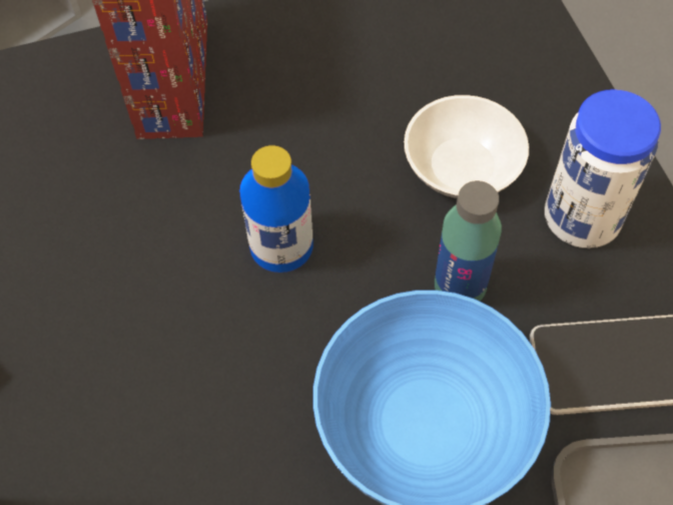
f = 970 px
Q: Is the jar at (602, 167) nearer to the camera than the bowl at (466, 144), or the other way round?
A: the jar
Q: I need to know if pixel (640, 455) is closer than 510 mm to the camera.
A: nope
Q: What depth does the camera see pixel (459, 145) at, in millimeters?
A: about 890 mm
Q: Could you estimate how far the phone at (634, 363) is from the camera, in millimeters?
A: about 775 mm
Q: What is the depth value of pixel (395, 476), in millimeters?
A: about 731 mm
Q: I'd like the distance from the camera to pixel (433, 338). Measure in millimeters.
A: about 777 mm
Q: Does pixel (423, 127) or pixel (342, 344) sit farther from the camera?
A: pixel (423, 127)
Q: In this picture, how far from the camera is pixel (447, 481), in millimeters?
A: about 730 mm
